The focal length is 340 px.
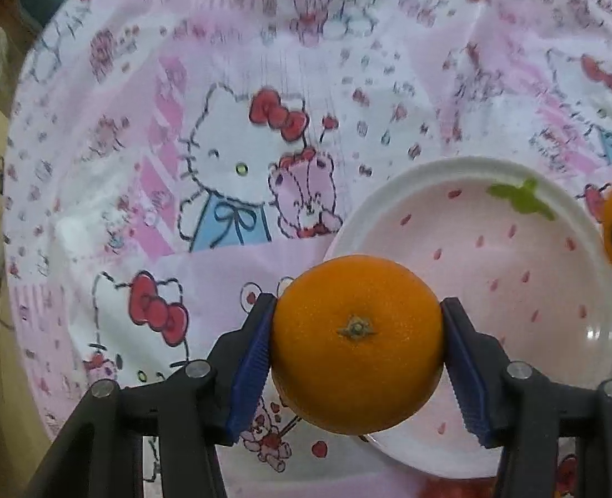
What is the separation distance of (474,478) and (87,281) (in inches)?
10.62

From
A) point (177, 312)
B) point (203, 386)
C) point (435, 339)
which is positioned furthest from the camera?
point (177, 312)

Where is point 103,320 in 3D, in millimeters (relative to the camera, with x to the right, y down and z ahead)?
(-134, 49, 193)

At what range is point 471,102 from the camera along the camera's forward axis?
0.737ft

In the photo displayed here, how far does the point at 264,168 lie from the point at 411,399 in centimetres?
17.6

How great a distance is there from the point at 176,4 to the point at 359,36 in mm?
200

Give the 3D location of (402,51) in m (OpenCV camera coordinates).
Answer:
(0.076, -0.163, 0.242)

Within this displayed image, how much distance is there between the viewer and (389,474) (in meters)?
0.16

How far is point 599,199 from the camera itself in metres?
0.19

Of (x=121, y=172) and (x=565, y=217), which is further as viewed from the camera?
(x=121, y=172)

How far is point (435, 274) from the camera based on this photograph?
8.00 inches

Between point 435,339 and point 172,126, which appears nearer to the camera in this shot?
point 435,339

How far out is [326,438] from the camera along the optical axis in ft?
0.56

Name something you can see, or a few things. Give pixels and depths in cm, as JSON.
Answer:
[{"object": "round white plastic plate", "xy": [595, 251], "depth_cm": 16.8}, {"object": "pink cartoon-cat cloth", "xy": [299, 55], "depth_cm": 25.4}, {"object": "green stem button", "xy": [358, 327], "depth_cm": 8.9}]

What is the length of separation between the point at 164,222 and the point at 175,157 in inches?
1.97

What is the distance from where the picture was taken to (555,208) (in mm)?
185

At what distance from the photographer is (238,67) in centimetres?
25.1

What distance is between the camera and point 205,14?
243mm
